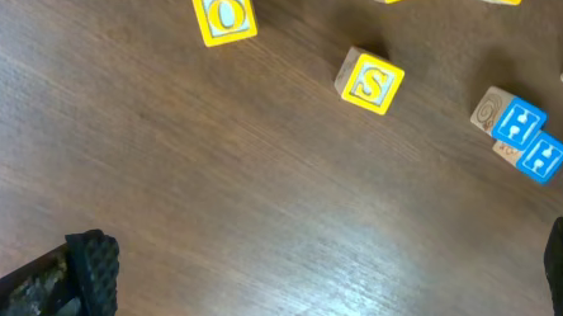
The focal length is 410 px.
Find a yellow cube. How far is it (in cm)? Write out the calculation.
Position in the image: (223, 9)
Opposite edges: (197, 21), (251, 7)
Size in the image = √((251 - 197)² + (21 - 7)²) = 56 px
Real size ≈ 3.1 cm
Depth = focal length · real size / size in the image = 410 · 3.1 / 56 = 22.7 cm
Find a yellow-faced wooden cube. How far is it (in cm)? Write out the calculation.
Position in the image: (370, 78)
Opposite edges: (342, 69), (394, 94)
Size in the image = √((394 - 342)² + (94 - 69)²) = 58 px
Real size ≈ 3.6 cm
Depth = focal length · real size / size in the image = 410 · 3.6 / 58 = 25.4 cm
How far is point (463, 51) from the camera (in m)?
0.285
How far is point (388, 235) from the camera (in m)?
0.322
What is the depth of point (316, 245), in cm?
31.7
